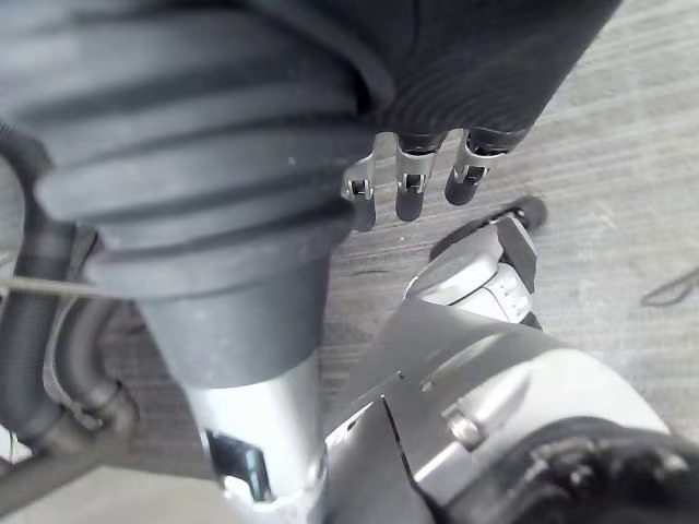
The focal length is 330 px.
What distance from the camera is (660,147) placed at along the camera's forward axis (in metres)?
0.443

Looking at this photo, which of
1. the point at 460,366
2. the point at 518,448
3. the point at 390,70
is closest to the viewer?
the point at 390,70

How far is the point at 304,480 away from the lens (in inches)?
3.09

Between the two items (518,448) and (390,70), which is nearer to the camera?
(390,70)

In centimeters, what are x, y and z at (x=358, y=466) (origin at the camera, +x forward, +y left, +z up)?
(10.9, -0.6, -6.3)

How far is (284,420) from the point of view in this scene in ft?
0.208

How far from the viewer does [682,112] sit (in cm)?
43.0

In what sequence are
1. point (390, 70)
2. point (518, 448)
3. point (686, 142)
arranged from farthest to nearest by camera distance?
point (686, 142) → point (518, 448) → point (390, 70)

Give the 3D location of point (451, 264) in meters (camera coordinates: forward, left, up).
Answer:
(0.294, -0.099, 0.010)

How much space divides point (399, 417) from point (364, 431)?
17 mm

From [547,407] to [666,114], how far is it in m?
0.577

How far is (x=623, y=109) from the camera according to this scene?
1.479 feet

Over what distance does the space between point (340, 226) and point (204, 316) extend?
0.085ft

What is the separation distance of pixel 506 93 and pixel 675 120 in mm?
553

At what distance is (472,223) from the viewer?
1.723 ft

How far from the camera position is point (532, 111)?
0.107 metres

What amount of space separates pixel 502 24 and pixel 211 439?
0.323 feet

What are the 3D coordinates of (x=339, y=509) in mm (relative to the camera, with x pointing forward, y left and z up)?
(99, 0, -69)

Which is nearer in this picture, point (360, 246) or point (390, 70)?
point (390, 70)

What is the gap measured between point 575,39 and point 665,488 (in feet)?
0.277

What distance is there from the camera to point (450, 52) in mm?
69

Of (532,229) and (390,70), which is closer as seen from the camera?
(390,70)

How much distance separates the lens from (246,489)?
7.5 cm
